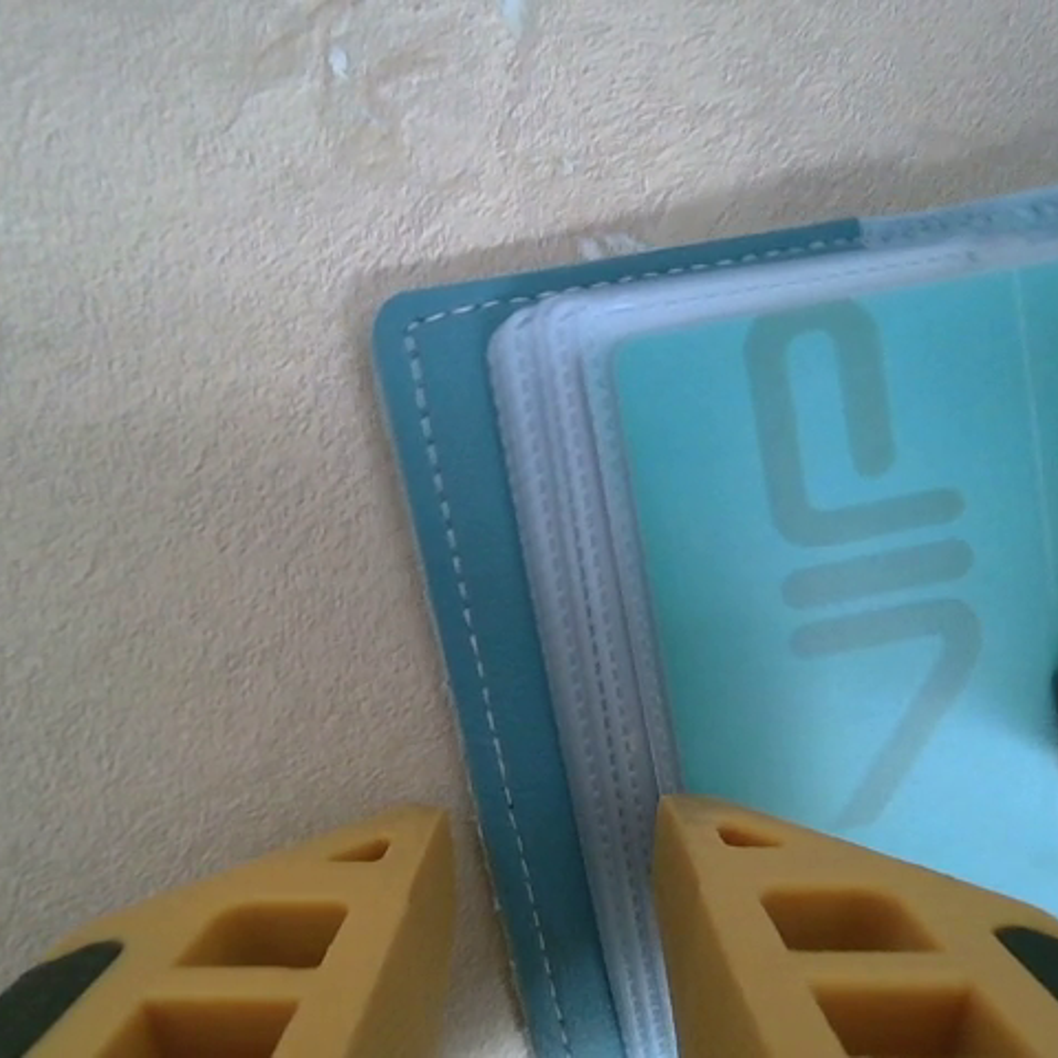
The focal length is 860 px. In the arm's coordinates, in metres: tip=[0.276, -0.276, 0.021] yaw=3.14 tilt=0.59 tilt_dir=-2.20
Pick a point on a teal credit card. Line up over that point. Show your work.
Teal credit card: pixel (893, 486)
Spot straight below the gripper: (547, 836)
Error right in the image ~ 0.033 m
Error up in the image ~ 0.039 m
Image right, in the arm's axes = (cos(yaw), sin(yaw)) = (cos(3.14), sin(3.14)) = (-1.000, 0.002)
Image up, in the arm's axes = (-sin(yaw), cos(yaw)) = (-0.002, -1.000)
Move = error right * image right + error up * image up = 0.033 * (-1.000, 0.002) + 0.039 * (-0.002, -1.000) = (-0.033, -0.039) m
Goal = tip + move = (0.276, -0.276) + (-0.033, -0.039) = (0.243, -0.315) m
Distance to move = sqrt((-0.033)**2 + (-0.039)**2) = 0.051 m
Lined up before moving (within 0.02 m)? 0.051 >= 0.02, so no
